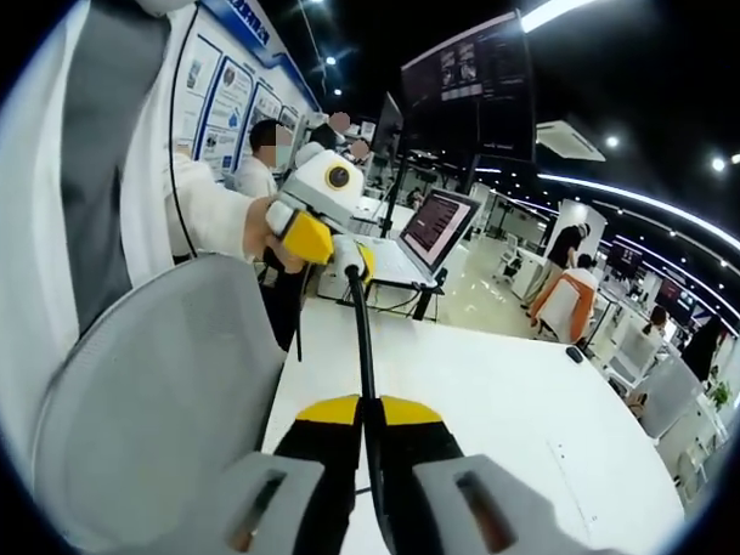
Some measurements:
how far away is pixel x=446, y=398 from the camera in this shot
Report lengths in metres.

around 0.48 m

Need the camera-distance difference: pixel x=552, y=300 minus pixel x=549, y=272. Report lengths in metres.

around -0.72 m

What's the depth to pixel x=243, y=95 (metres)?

around 1.66 m

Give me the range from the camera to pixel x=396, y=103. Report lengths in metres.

around 1.26 m

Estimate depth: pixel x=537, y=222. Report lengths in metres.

around 4.57 m

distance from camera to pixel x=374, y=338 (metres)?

around 0.62 m

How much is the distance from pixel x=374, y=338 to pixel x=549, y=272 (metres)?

around 3.29 m

